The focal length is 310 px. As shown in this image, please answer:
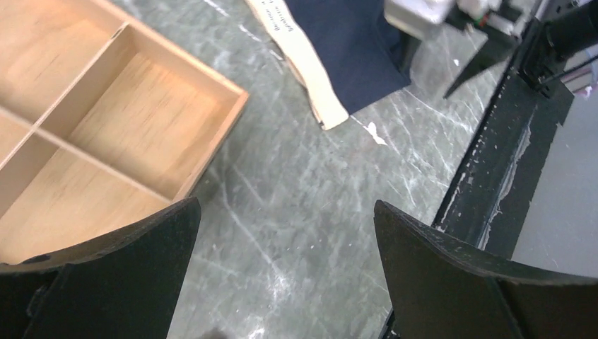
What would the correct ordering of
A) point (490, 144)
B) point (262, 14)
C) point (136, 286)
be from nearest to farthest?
point (136, 286) → point (262, 14) → point (490, 144)

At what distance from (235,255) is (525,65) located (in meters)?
0.493

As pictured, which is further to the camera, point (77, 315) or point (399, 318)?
point (399, 318)

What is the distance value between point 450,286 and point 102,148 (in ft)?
0.953

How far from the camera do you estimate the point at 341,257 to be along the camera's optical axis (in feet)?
1.077

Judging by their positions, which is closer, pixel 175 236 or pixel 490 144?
pixel 175 236

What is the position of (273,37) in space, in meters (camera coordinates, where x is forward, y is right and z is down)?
(0.338, -0.028, -0.147)

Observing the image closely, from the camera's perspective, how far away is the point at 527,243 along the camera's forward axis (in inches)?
16.15

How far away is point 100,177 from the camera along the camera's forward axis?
0.264 metres

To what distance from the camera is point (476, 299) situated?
6.4 centimetres

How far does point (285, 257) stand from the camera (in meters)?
0.309

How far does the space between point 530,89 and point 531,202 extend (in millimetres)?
172

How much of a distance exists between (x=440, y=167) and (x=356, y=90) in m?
0.147

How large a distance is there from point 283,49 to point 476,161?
291 millimetres

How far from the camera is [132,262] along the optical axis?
0.090m

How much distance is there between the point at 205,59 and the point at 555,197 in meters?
0.510

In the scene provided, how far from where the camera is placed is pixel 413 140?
1.245ft

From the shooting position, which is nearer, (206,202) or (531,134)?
(206,202)

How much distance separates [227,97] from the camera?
0.285 metres

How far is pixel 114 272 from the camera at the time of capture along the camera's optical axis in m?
0.081

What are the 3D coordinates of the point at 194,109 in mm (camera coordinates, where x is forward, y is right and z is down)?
(298, -102, -59)

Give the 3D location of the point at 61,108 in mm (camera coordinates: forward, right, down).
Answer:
(226, -179, -46)

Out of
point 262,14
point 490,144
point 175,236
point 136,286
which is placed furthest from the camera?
point 490,144
